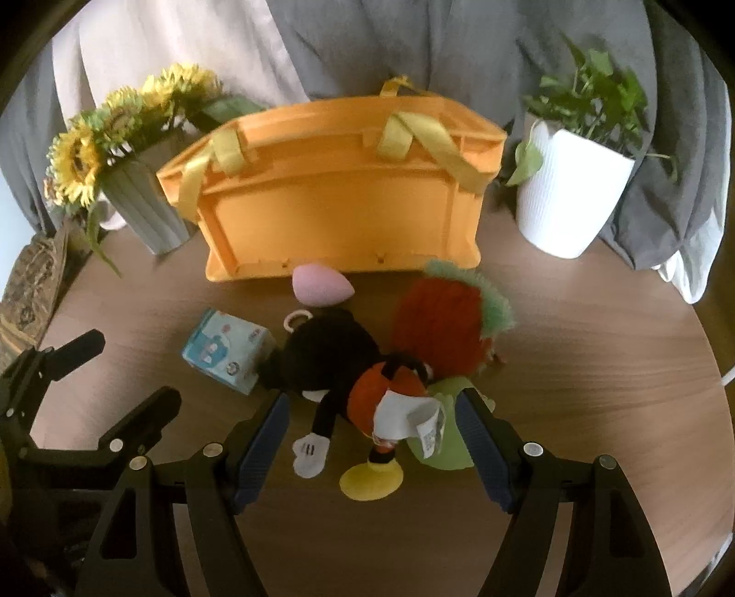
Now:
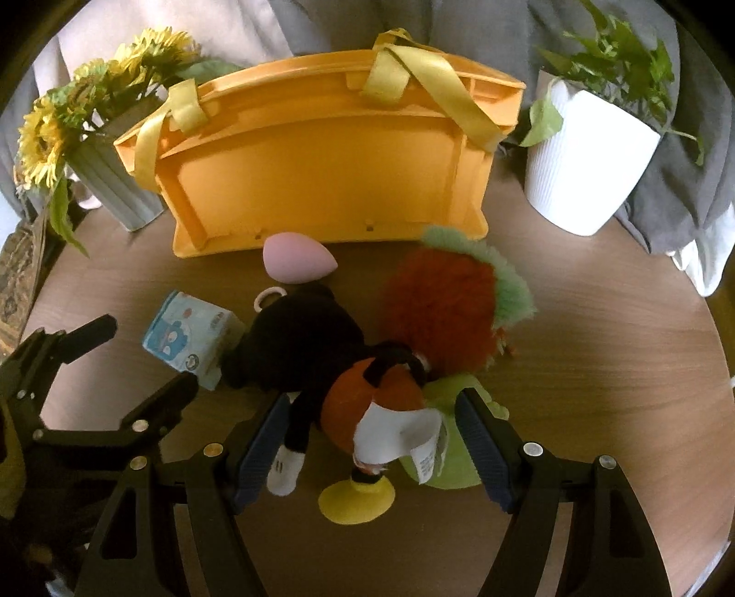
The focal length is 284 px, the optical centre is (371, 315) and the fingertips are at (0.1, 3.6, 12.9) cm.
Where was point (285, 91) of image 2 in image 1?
[313, 146]
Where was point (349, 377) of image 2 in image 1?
[368, 375]
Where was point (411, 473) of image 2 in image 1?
[416, 453]
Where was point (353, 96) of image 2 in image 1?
[368, 153]
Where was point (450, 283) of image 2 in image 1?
[446, 304]
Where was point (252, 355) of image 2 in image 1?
[288, 363]
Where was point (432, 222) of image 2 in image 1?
[432, 255]
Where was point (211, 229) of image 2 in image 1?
[241, 257]
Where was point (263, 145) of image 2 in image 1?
[292, 189]
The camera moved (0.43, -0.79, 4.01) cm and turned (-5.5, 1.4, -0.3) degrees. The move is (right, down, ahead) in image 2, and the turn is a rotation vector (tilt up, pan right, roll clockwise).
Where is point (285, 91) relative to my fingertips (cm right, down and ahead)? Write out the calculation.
In image 1: (313, 146)
Lens distortion: too large to triangulate
Depth by eye: about 11.6 cm
Right of the camera: about -4.8 cm
Down from the camera: about -12.5 cm
From the fingertips = (right, down, depth) - fingertips = (-4.8, -12.5, 11.6) - (0.1, 3.6, 12.9) = (-4.9, -16.1, -1.3) cm
If I closed now, would that point be between the fingertips? no
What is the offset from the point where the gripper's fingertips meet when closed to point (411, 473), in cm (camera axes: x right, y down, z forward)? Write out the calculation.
In image 1: (416, 453)
Lens distortion: noticeable, but triangulation still works here
Without the rotation = (416, 453) rotated by (5.5, -1.4, 0.3) degrees = (407, 421)
Shift in y = 421 - 473 = -52 px
Pixels from centre = 421 - 315 = 106 px
Depth = (focal length * move down - pixels from centre * move ahead) / shift = (284 * (-0.79) - 106 * 4.01) / (-52) = (-224.36 - 425.06) / (-52) = -649.42 / (-52) = 12.5 cm
Right of the camera: about 2.0 cm
Down from the camera: about 7.9 cm
From the fingertips = (right, down, depth) - fingertips = (2.0, 7.9, 12.5) - (0.1, 3.6, 12.9) = (1.9, 4.3, -0.4) cm
If I closed now, would that point be between the fingertips? no
